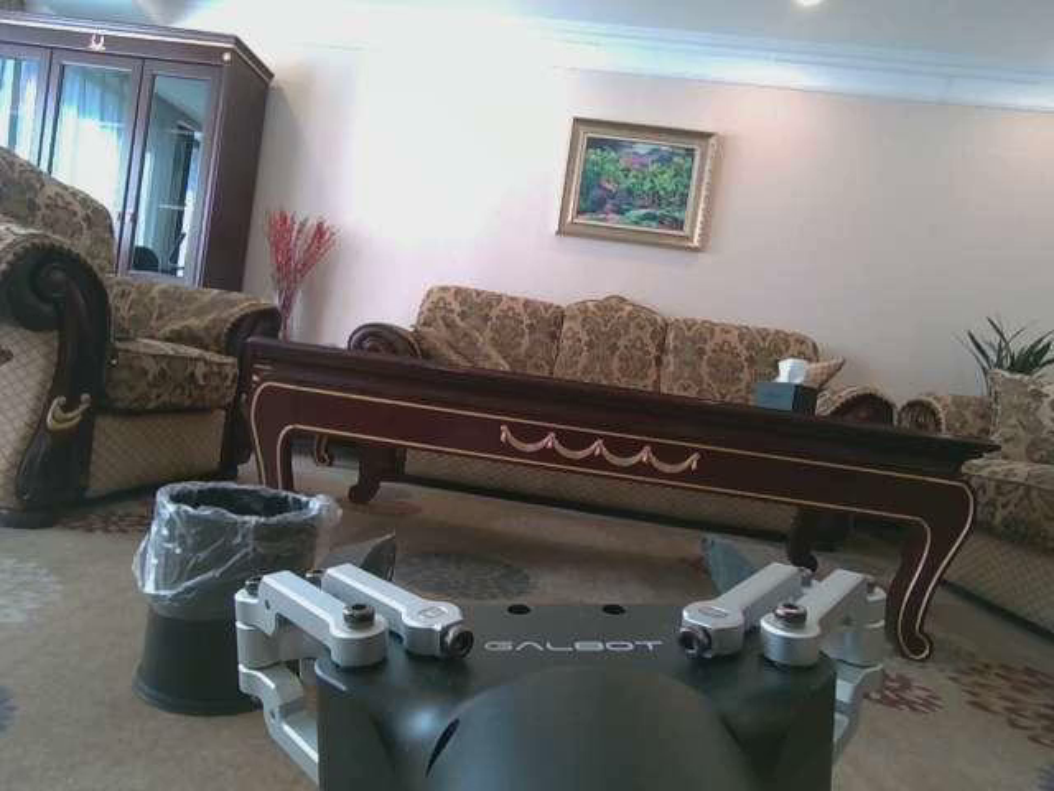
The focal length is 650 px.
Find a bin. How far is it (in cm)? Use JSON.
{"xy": [223, 552], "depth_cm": 83.1}
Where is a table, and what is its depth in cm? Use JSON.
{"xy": [608, 444], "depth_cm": 147.9}
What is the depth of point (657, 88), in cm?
356.3
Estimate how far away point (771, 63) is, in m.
3.499
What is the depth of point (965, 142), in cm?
340.5
